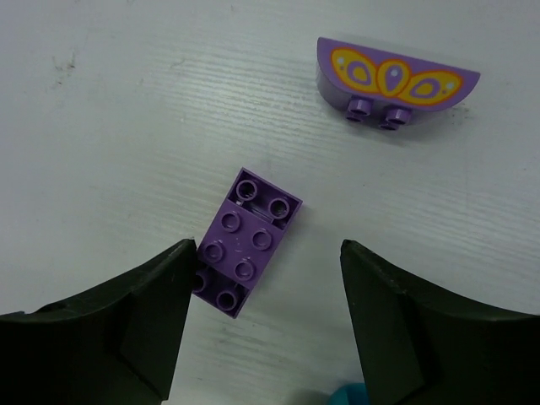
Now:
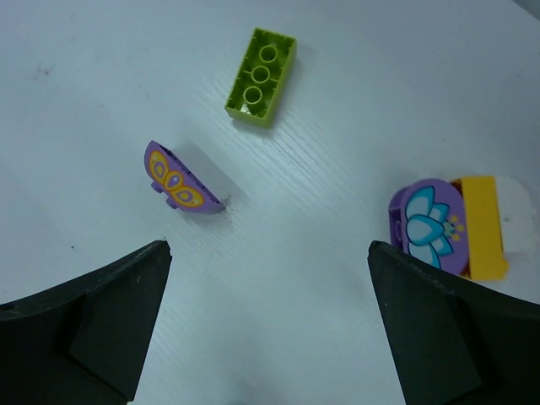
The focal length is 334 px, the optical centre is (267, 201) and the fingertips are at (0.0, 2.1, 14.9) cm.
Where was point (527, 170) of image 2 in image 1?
out of view
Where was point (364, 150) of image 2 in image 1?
out of view
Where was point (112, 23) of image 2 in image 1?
out of view
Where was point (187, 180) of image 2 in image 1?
[417, 65]
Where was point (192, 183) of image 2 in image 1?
[428, 65]
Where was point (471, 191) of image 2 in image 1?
out of view
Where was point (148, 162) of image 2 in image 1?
[332, 72]
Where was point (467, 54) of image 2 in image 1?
out of view
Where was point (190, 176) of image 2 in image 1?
[415, 59]
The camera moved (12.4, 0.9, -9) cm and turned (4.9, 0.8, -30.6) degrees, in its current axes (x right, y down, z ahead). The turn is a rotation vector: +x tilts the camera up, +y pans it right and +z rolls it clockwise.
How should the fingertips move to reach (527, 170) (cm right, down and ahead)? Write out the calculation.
Same point in image 1: out of view, so can't triangulate
Depth by eye ≈ 22.9 cm
Right of the camera ≈ 18.2 cm
Down from the camera ≈ -2.2 cm
Offset = (right, down, depth) - fingertips = (18.2, -2.2, 22.9) - (0.0, 2.1, 14.9) = (18.2, -4.3, 8.0) cm
Between the fingers? no
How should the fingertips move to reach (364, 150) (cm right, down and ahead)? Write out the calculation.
Same point in image 1: out of view, so can't triangulate
Depth by eye ≈ 24.2 cm
Right of the camera = (x - centre x) * depth / focal length = (364 - 267) * 24.2 / 334 = 7.0 cm
Down from the camera = (y - centre y) * depth / focal length = (150 - 201) * 24.2 / 334 = -3.7 cm
Offset = (right, down, depth) - fingertips = (7.0, -3.7, 24.2) - (0.0, 2.1, 14.9) = (7.0, -5.8, 9.3) cm
Between the fingers? no
